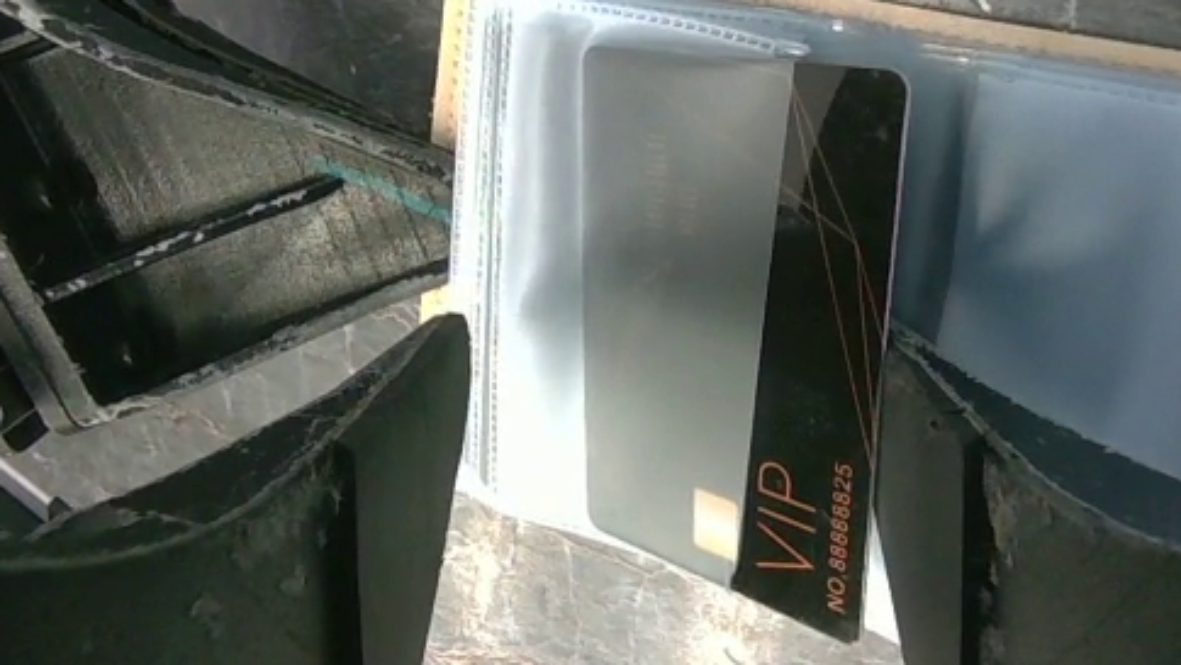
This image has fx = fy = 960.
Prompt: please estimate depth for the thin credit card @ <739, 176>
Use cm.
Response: 13.6

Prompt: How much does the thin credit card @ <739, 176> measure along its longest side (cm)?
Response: 8.0

